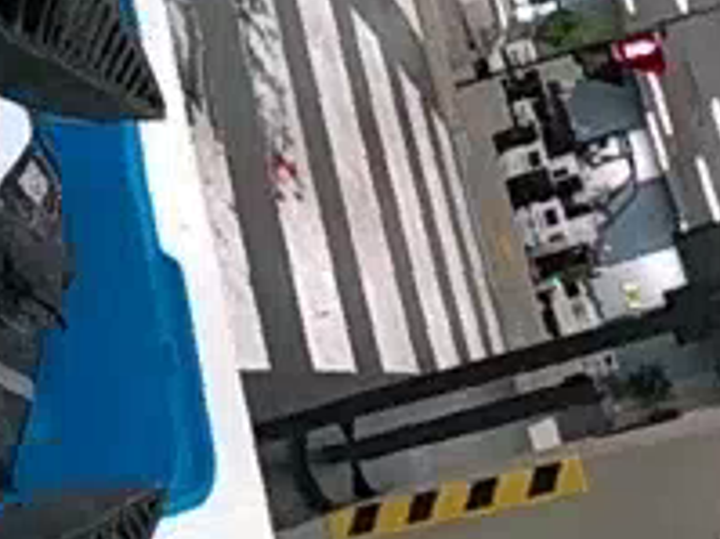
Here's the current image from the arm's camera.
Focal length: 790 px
Which one is more distant from the lens: the point at (490,443) or the point at (526,146)? -> point at (526,146)
In the actual world, the point at (226,182) is how far from the point at (558,298) in m? No need to be exact. -> 6.2
Distance, the point at (490,443) to the point at (56,287) in m? No need to be exact. -> 4.8
Please report the distance between the lens and the point at (56,287). (Unit: m) No need to be exact. -> 0.3
